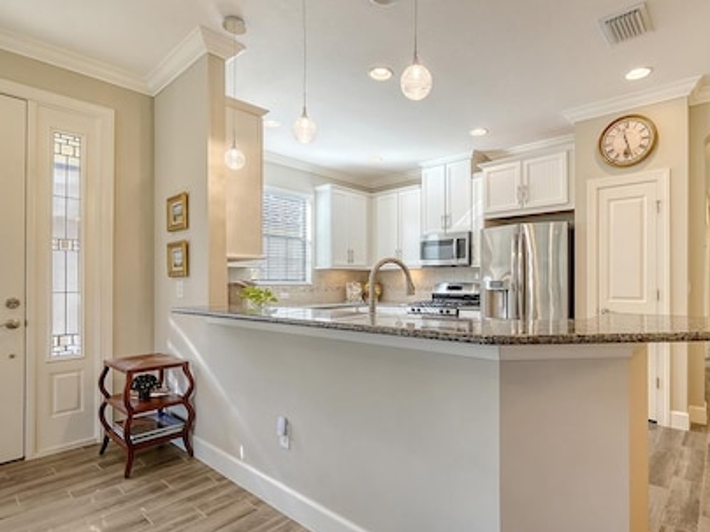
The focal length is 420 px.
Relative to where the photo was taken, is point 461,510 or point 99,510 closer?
point 461,510

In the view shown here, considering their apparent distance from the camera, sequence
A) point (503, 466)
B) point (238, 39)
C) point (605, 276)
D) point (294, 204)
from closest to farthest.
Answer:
point (503, 466) → point (238, 39) → point (605, 276) → point (294, 204)

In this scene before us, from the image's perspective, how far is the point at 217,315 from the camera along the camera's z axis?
2.19m

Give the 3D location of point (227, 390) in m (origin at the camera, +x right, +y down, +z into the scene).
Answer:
(-0.72, 0.74, 2.55)

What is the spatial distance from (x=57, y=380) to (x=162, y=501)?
1314mm

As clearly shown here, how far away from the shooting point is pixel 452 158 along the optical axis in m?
4.82

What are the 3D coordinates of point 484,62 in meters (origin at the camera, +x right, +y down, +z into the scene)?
(0.91, -1.40, 2.78)

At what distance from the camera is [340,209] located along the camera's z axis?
212 inches

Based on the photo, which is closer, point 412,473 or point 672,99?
point 412,473

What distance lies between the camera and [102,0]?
247 cm

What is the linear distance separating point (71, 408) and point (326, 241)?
304 cm

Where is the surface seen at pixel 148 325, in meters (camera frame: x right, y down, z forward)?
(-1.52, 0.46, 3.36)

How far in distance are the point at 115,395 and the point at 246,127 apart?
2.05 meters

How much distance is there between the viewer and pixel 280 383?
7.03 feet

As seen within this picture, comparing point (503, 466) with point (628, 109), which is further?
point (628, 109)

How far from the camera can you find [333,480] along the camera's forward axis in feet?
6.05

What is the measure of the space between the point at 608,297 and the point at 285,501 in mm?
2841

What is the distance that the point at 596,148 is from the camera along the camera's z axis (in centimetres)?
333

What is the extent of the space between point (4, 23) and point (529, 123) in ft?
12.6

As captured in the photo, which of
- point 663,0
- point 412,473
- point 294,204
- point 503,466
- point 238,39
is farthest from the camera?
point 294,204

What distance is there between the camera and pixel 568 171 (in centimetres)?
374

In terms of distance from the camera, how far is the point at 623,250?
10.3ft

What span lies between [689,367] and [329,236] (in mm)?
3953
